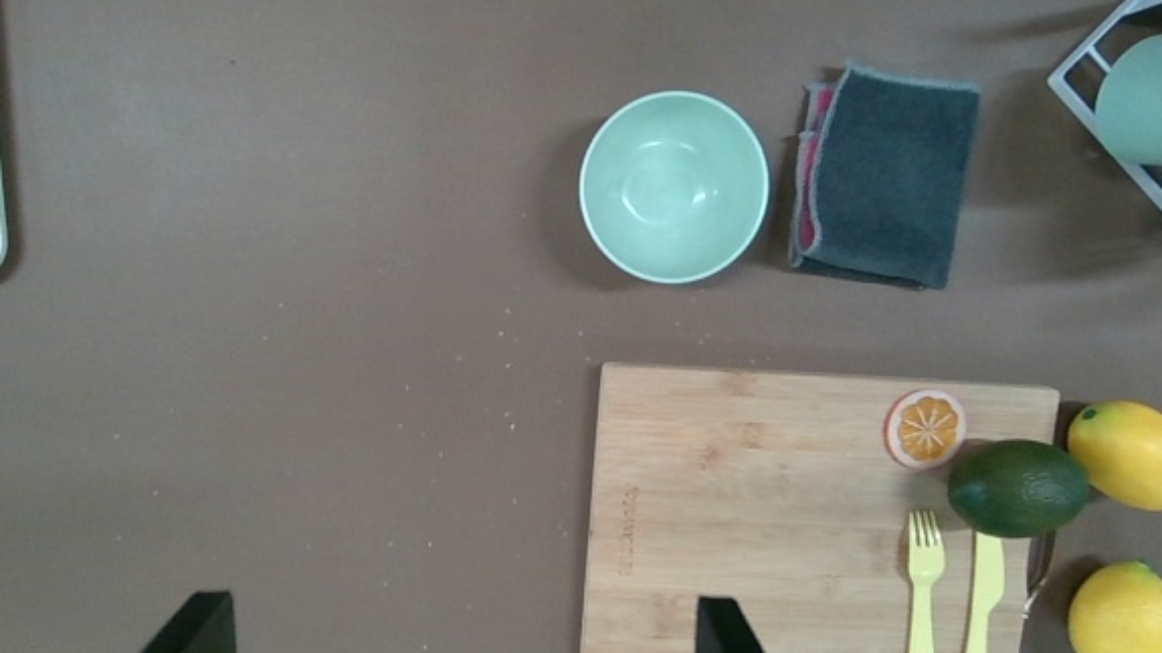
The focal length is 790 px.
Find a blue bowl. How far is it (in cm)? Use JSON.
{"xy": [673, 191], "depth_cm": 53.3}
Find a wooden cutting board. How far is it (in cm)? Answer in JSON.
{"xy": [750, 488], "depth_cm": 56.1}
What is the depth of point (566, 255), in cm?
55.1
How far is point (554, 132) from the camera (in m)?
0.539
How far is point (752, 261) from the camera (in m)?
0.551
